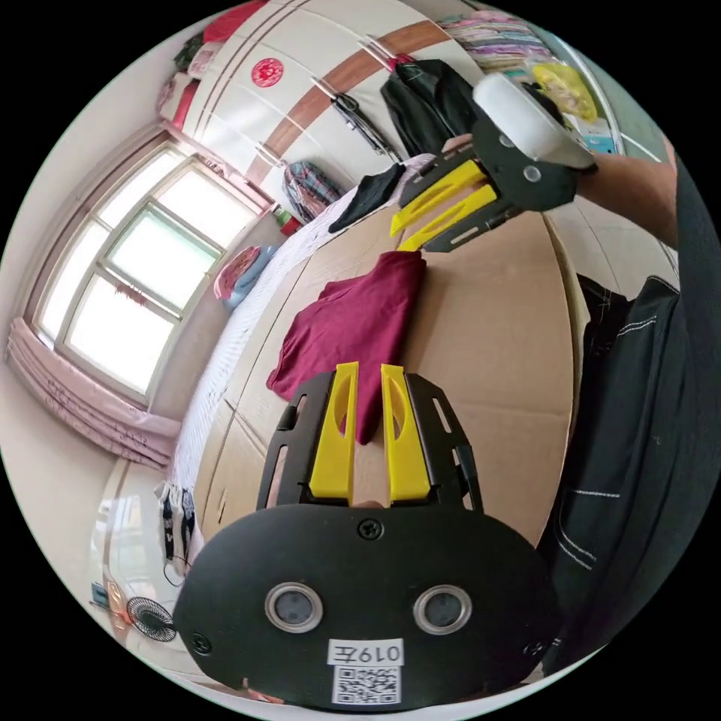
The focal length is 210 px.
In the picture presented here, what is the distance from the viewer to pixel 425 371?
0.29 meters

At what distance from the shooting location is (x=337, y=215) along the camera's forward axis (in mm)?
1286

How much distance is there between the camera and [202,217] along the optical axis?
98.64 inches

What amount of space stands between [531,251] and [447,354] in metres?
0.23

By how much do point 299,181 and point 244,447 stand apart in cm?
320.0

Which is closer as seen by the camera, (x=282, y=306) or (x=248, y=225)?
(x=282, y=306)

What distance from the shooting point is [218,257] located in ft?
9.13

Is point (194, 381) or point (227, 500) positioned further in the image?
point (194, 381)

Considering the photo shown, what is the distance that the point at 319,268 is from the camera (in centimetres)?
79.2

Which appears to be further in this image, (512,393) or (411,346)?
(411,346)

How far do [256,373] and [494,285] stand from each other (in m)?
0.86

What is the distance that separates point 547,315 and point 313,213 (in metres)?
3.33

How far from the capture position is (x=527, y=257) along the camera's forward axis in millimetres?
247

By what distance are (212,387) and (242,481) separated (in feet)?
5.17

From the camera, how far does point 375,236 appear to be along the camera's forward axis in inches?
22.93

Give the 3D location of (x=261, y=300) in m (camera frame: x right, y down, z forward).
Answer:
(-0.895, -0.573, 1.632)

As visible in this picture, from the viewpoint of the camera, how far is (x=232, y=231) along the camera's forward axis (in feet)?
9.61

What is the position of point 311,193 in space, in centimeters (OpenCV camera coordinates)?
(-74.9, -237.7, 225.6)

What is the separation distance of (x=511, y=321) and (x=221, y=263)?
154.54 inches

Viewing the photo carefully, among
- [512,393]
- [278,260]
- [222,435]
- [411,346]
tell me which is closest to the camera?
[512,393]

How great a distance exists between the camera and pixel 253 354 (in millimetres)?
958

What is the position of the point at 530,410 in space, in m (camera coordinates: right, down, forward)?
(0.175, 0.046, 0.180)

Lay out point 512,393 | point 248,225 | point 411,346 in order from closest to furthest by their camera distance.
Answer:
point 512,393 → point 411,346 → point 248,225
